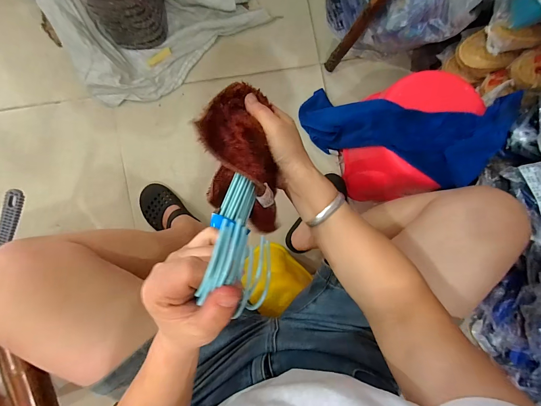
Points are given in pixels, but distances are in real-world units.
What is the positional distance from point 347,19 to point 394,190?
1.561ft

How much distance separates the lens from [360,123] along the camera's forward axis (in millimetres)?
637

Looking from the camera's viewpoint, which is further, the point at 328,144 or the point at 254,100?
the point at 328,144

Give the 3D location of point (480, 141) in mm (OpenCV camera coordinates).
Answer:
(437, -128, 593)

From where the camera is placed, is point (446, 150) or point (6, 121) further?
point (6, 121)

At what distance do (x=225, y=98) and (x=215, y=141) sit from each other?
0.207 feet

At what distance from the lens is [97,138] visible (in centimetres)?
77.0

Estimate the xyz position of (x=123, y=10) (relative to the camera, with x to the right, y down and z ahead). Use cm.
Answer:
(-32.8, -42.9, 63.3)

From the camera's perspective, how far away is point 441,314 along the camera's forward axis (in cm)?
27.6

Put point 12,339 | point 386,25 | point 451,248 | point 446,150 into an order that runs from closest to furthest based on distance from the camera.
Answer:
point 12,339
point 451,248
point 446,150
point 386,25

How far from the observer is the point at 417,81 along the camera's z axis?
61.4 cm

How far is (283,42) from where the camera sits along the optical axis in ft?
2.696

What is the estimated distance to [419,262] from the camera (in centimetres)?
46.0

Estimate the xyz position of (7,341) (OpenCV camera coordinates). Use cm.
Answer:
(-30.5, 16.1, 33.0)

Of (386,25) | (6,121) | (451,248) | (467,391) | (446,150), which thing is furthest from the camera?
(6,121)

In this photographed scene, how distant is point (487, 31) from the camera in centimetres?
58.6

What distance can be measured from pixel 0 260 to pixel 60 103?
59.4 centimetres

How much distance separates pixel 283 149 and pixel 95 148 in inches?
26.07

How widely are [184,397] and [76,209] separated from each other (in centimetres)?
67.3

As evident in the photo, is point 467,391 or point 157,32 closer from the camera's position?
point 467,391

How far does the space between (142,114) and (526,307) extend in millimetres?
1017

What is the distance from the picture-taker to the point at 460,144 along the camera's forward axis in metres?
0.588

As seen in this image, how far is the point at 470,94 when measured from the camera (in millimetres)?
619
